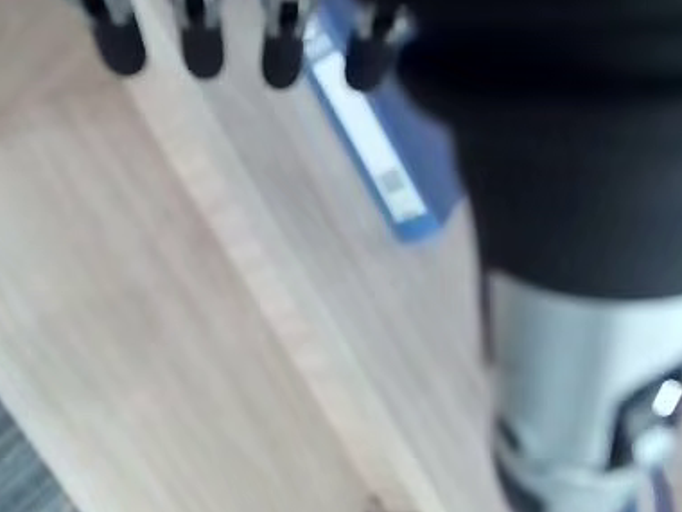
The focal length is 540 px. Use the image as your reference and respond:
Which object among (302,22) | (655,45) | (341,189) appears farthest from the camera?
(341,189)

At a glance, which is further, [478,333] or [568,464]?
[478,333]

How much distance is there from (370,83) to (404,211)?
0.284 meters

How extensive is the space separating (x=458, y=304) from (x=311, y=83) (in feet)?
0.702

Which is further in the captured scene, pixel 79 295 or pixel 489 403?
pixel 79 295

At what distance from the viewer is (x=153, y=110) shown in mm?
733

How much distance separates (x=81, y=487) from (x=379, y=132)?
0.502 meters

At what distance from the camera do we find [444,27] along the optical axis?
5.0cm

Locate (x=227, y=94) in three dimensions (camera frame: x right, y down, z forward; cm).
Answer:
(-6.8, -9.7, 31.3)

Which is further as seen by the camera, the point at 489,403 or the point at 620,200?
the point at 489,403

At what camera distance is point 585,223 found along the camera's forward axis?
5.0 centimetres

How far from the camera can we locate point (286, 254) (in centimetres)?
31.6

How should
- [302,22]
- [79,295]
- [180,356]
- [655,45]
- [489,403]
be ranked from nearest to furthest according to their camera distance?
1. [655,45]
2. [302,22]
3. [489,403]
4. [79,295]
5. [180,356]

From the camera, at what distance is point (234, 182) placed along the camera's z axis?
1.012ft

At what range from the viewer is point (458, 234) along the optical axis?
507 millimetres

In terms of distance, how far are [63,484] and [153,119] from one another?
477 mm

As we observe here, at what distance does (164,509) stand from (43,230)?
13.80 inches

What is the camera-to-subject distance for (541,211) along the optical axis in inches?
2.01

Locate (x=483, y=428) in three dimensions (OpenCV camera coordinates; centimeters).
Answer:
(10.3, 12.5, 42.9)

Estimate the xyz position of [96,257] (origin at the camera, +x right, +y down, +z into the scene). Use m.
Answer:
(-0.297, 0.002, 0.630)

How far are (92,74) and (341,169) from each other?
1.406 feet

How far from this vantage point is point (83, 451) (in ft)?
1.887

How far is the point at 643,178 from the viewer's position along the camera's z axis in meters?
0.047
